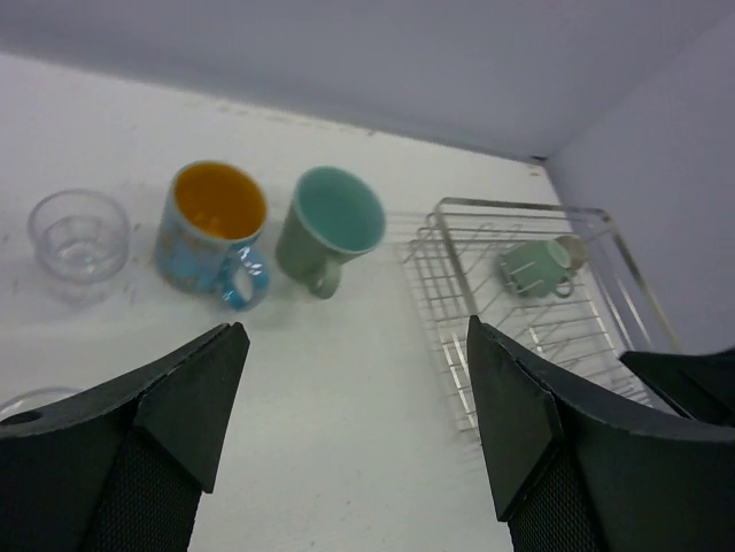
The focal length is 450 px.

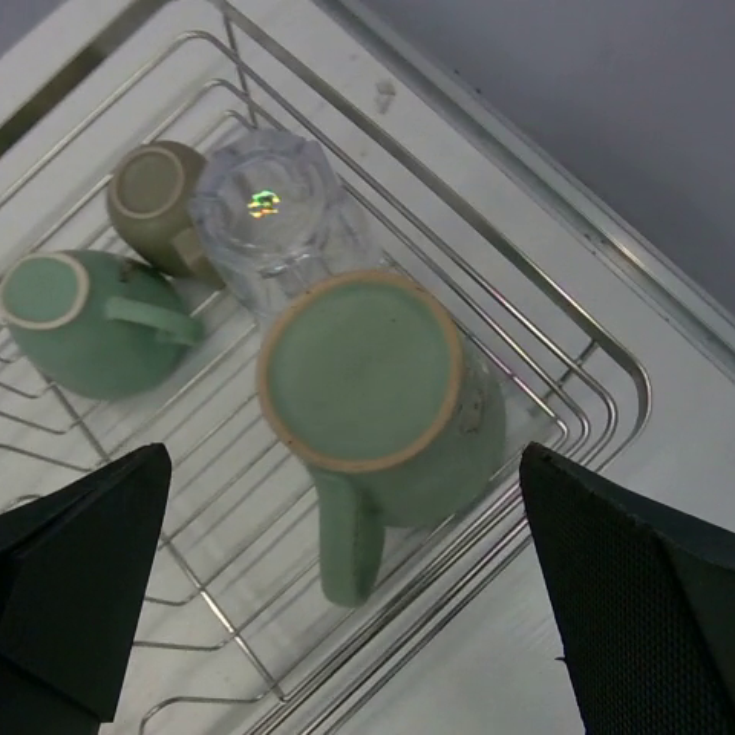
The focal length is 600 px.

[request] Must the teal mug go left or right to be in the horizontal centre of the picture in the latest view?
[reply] right
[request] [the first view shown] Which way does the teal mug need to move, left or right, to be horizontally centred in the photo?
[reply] left
